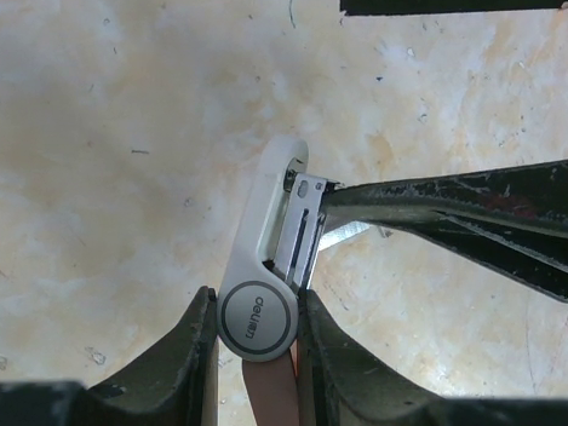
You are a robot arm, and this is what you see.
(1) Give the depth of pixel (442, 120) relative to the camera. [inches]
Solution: 10.9
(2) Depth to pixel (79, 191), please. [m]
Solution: 0.196
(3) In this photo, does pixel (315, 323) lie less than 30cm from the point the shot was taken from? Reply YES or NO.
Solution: YES
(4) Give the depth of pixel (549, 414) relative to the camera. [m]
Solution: 0.033
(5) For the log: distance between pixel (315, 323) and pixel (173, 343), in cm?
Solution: 3.4
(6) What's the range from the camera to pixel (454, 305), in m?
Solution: 0.282
